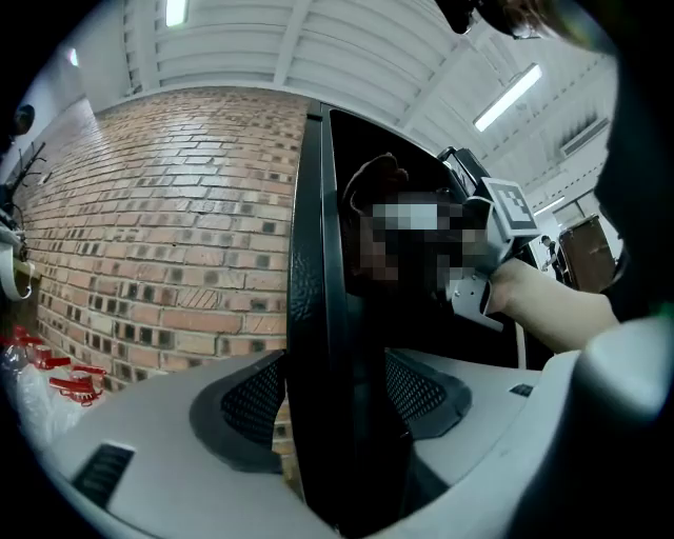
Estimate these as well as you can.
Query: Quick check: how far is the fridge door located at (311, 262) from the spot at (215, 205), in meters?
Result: 0.541
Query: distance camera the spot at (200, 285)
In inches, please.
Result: 13.6
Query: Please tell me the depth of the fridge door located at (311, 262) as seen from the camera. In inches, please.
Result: 3.7
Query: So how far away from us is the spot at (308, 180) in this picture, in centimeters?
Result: 11.6
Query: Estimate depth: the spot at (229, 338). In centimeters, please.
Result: 33.5
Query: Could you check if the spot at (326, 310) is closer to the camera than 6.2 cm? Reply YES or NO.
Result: NO.
